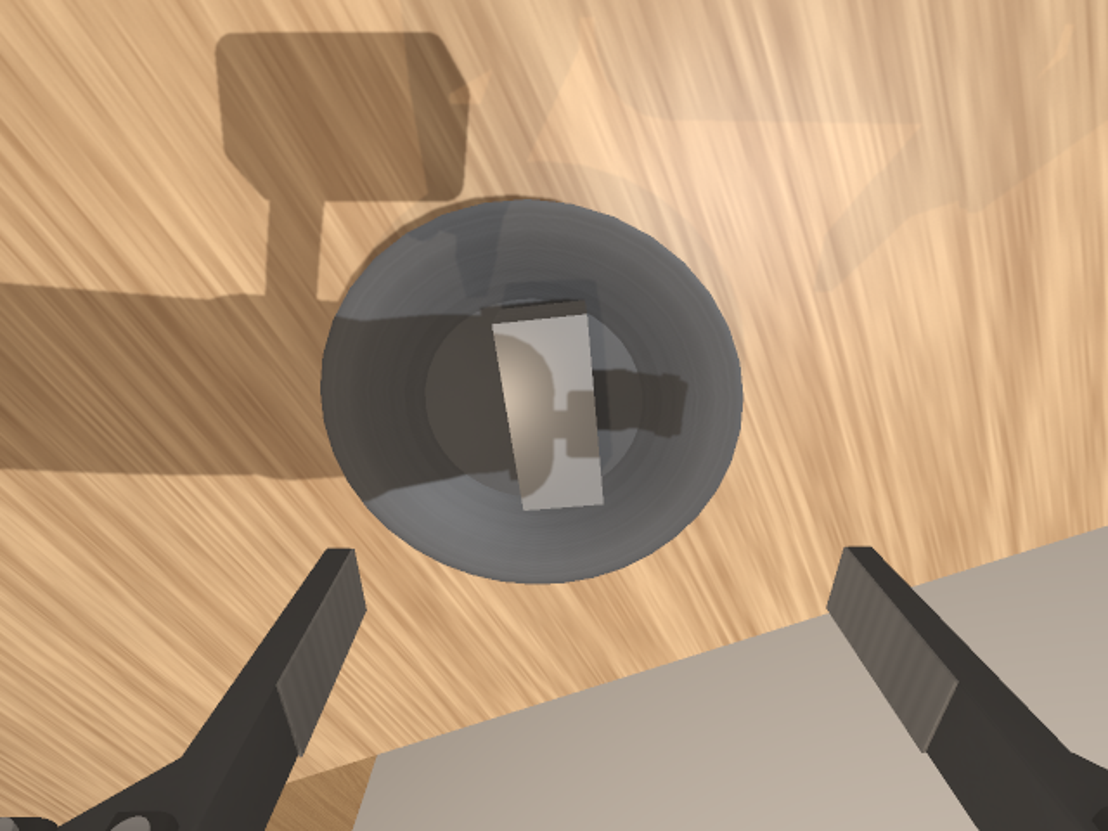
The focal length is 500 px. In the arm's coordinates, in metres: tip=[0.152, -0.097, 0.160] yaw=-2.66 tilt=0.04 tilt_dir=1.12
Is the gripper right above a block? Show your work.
Block: at (549, 404)
Going straight down, the gripper lands at: (586, 419)
Error right in the image ≈ -0.013 m
Error up in the image ≈ 0.006 m
Image right, in the arm's axes = (cos(yaw), sin(yaw)) = (cos(-2.66), sin(-2.66)) = (-0.886, -0.463)
Image up, in the arm's axes = (-sin(yaw), cos(yaw)) = (0.463, -0.886)
Move = error right × image right + error up × image up = -0.013 × (-0.886, -0.463) + 0.006 × (0.463, -0.886) = (0.014, 0.001) m
New position = tip + move = (0.152, -0.097) + (0.014, 0.001) = (0.166, -0.096) m
Distance to move = √(0.014² + 0.001²) = 0.014 m
Lined up (within 0.02 m)? 0.014 < 0.02, so yes
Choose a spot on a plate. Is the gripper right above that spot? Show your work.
Plate: at (449, 404)
Going straight down, the gripper lands at: (586, 419)
Error right in the image ≈ -0.055 m
Error up in the image ≈ -0.005 m (as if seen from straight overhead; perspective puts the point's pixel above the landing spot)
Image right, in the arm's axes = (cos(yaw), sin(yaw)) = (cos(-2.66), sin(-2.66)) = (-0.886, -0.463)
Image up, in the arm's axes = (-sin(yaw), cos(yaw)) = (0.463, -0.886)
Move = error right × image right + error up × image up = -0.055 × (-0.886, -0.463) + (-0.005) × (0.463, -0.886) = (0.046, 0.030) m
New position = tip + move = (0.152, -0.097) + (0.046, 0.030) = (0.198, -0.067) m
Distance to move = √(0.046² + 0.030²) = 0.055 m
Lined up (within 0.02 m)? 0.055 ≥ 0.02, so no
